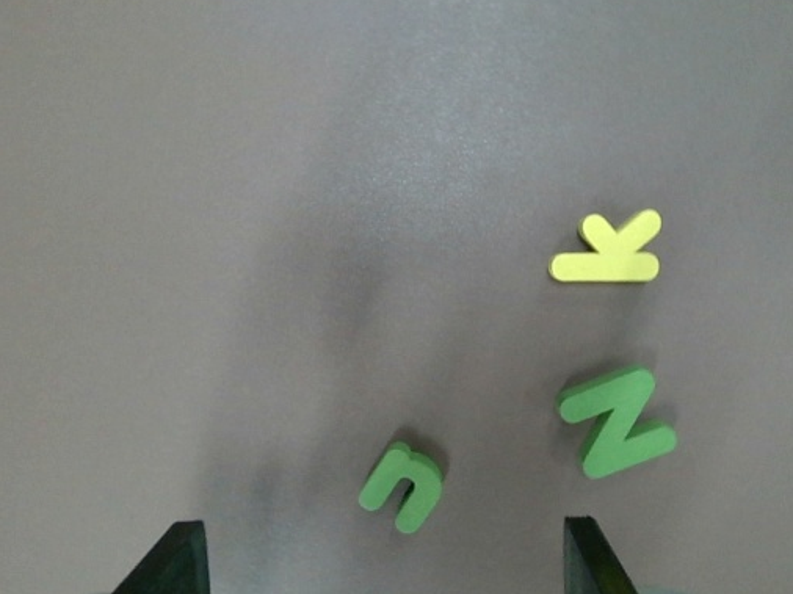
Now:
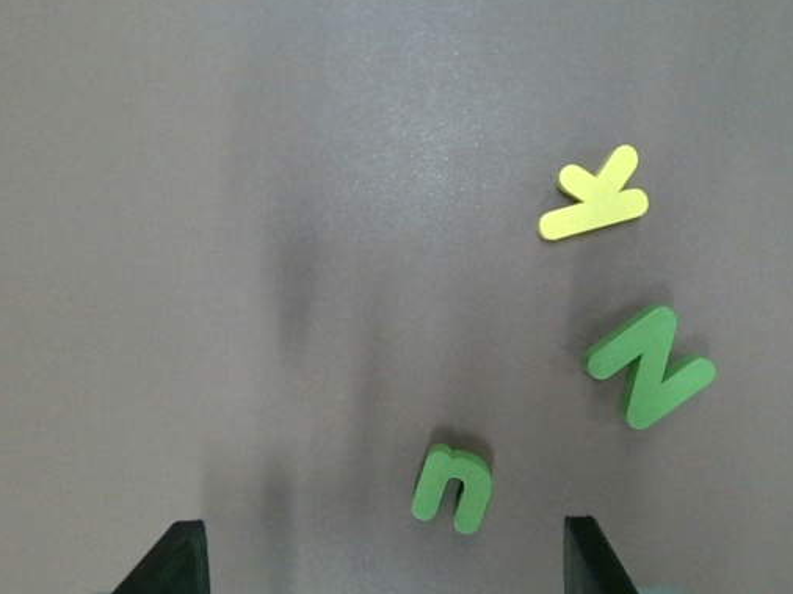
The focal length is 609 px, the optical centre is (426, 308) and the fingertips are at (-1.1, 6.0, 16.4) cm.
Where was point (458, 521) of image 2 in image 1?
[400, 519]
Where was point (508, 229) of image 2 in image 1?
[521, 258]
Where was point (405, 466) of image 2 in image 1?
[363, 455]
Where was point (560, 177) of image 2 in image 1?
[583, 223]
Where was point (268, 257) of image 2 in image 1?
[286, 223]
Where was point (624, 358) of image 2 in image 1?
[596, 408]
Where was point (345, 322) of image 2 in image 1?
[343, 304]
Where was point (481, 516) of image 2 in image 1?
[423, 519]
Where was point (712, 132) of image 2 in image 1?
[735, 220]
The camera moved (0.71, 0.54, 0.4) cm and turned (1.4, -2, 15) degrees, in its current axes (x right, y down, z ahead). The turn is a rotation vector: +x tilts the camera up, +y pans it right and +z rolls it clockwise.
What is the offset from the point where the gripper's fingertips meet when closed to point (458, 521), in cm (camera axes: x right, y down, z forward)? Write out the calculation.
Match in image 1: (400, 519)
Lens distortion: small
Without the rotation = (400, 519) rotated by (-1.4, 2, -15) degrees = (479, 533)
Disparity in x = 479 − 458 = 21 px
Pixels from centre = 479 − 426 = 53 px
Depth = (focal length × move right − pixels from centre × move ahead) / disparity = (609 × 0.71 − 53 × 0.4) / 21 = (432.39 − 21.2) / 21 = 411.19 / 21 = 19.6 cm
Right of the camera = (x − centre x) × depth / focal length = (458 − 426) × 19.6 / 609 = 1.0 cm
Down from the camera = (y − centre y) × depth / focal length = (521 − 308) × 19.6 / 609 = 6.9 cm
From the fingertips = (right, down, depth) − fingertips = (1.0, 6.9, 19.6) − (-1.1, 6.0, 16.4) = (2.1, 0.9, 3.2) cm
If I closed now, would that point be between the fingertips? no
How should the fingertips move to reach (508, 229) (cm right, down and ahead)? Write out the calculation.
Match in image 1: (521, 258)
Lens distortion: small
Without the rotation = (521, 258) rotated by (-1.4, 2, -15) degrees = (528, 247)
Disparity in x = 528 − 508 = 20 px
Pixels from centre = 528 − 426 = 102 px
Depth = (focal length × move right − pixels from centre × move ahead) / disparity = (609 × 0.71 − 102 × 0.4) / 20 = (432.39 − 40.8) / 20 = 391.59 / 20 = 19.6 cm
Right of the camera = (x − centre x) × depth / focal length = (508 − 426) × 19.6 / 609 = 2.6 cm
Down from the camera = (y − centre y) × depth / focal length = (229 − 308) × 19.6 / 609 = -2.5 cm
From the fingertips = (right, down, depth) − fingertips = (2.6, -2.5, 19.6) − (-1.1, 6.0, 16.4) = (3.7, -8.5, 3.2) cm
If I closed now, would that point be between the fingertips? no
